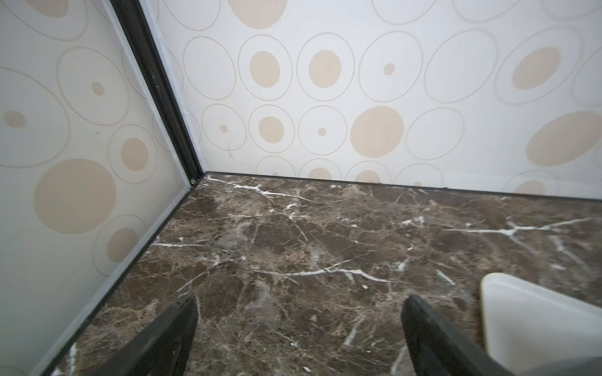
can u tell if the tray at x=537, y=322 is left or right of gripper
right
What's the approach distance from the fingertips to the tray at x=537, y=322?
9.6cm
